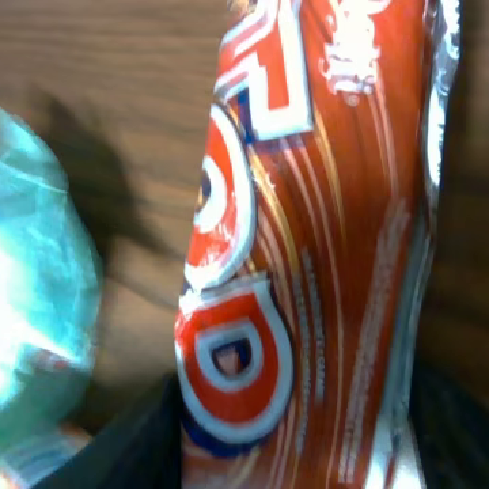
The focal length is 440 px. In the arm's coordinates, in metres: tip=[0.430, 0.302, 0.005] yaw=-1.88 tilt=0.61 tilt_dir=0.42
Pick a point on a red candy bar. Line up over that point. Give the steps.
Red candy bar: at (306, 231)
Spot straight below the gripper: (287, 404)
Error right in the picture ≈ 0.010 m
Error up in the picture ≈ 0.037 m
Picture right, in the arm's axes = (cos(yaw), sin(yaw)) = (cos(-1.88), sin(-1.88)) = (-0.304, -0.953)
Picture up, in the arm's axes = (-sin(yaw), cos(yaw)) = (0.953, -0.304)
Move = error right × picture right + error up × picture up = 0.010 × (-0.304, -0.953) + 0.037 × (0.953, -0.304) = (0.032, -0.021) m
New position = tip + move = (0.430, 0.302) + (0.032, -0.021) = (0.462, 0.281) m
Distance to move = √(0.032² + (-0.021)²) = 0.038 m
Lined up before moving (within 0.02 m)? 0.038 ≥ 0.02, so no
